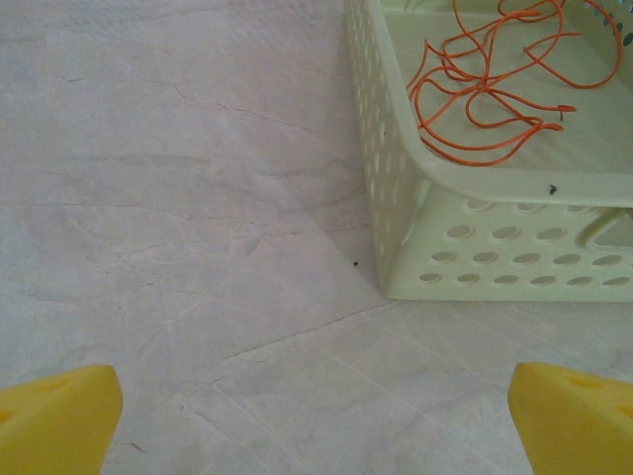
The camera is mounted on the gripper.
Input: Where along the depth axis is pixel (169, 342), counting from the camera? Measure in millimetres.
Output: 150 millimetres
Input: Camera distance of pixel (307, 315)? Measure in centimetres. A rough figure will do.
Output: 16 centimetres
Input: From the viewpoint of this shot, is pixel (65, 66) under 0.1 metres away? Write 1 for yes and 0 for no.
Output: 0
